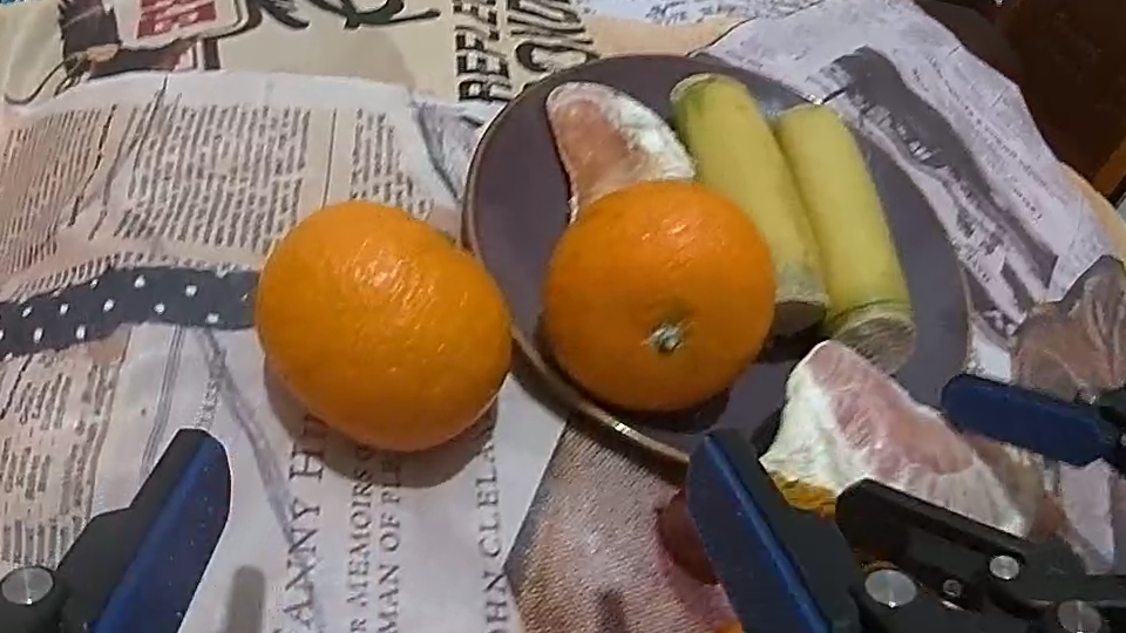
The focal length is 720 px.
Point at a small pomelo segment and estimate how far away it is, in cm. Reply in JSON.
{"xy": [608, 141], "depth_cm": 25.6}
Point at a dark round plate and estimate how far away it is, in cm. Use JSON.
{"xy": [948, 305], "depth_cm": 22.6}
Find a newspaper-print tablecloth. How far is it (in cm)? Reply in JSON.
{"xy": [133, 223], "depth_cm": 22.1}
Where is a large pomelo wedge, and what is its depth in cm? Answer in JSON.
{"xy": [895, 446], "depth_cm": 16.2}
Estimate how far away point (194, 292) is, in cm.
20.5
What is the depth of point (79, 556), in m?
0.077
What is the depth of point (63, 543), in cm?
15.5
